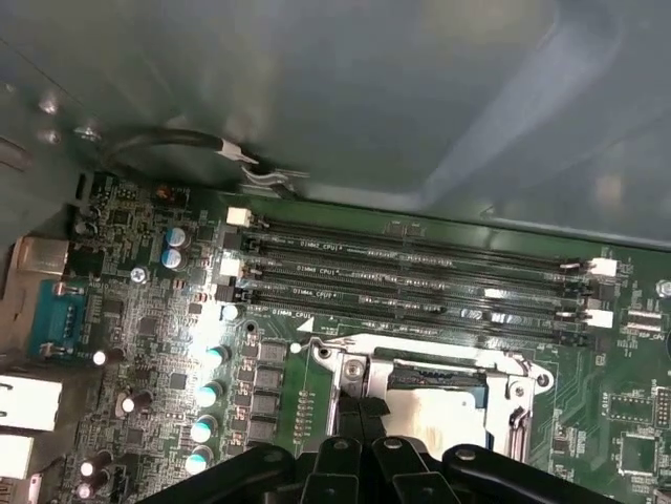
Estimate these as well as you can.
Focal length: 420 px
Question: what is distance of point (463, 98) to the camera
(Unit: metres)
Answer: 0.089 m

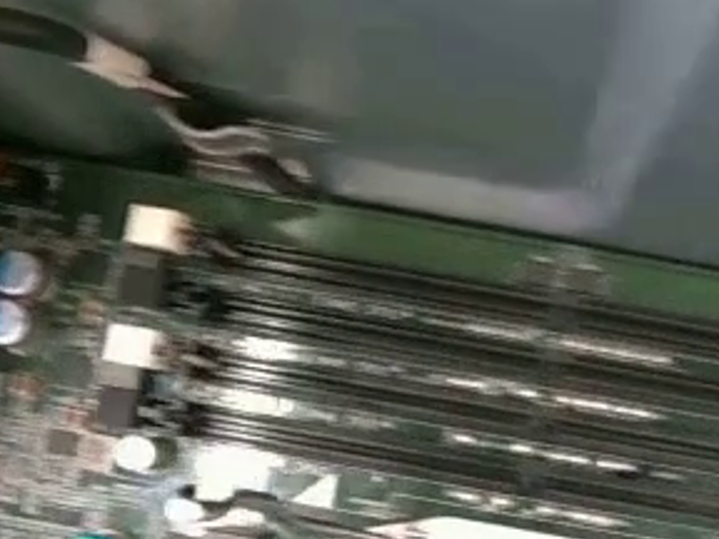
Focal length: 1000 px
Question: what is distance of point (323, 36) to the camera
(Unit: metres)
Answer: 0.130 m

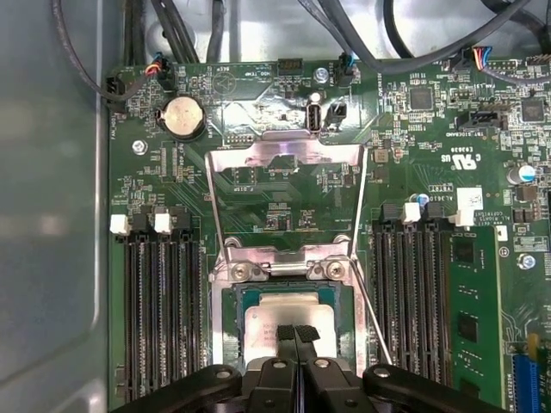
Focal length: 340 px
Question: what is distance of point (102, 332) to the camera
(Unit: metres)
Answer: 0.167 m

